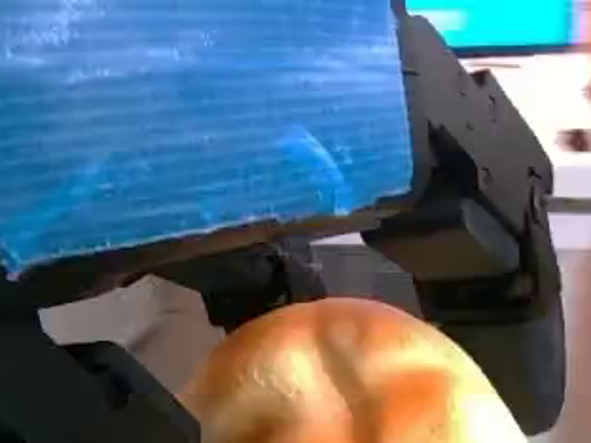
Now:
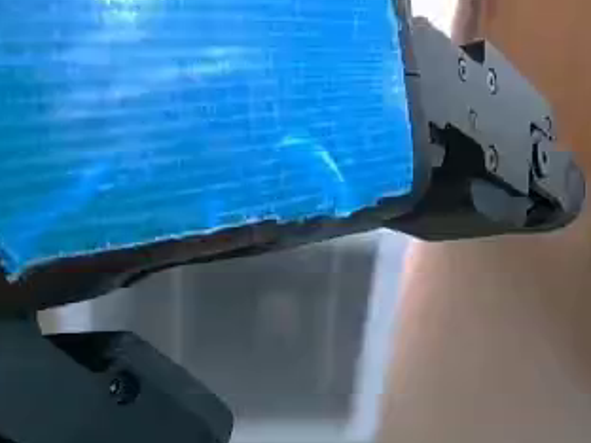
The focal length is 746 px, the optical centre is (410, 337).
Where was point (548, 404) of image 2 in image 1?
out of view
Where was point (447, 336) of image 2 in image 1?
out of view
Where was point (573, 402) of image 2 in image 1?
out of view
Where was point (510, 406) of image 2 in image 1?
out of view
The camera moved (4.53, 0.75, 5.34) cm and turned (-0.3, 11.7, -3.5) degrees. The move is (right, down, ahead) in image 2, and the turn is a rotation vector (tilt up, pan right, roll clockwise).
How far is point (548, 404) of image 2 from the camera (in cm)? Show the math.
In image 1: out of view, so can't triangulate
Depth by eye ≈ 208.5 cm
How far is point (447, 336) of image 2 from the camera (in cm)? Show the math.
In image 1: out of view, so can't triangulate
Depth by eye ≈ 237.4 cm
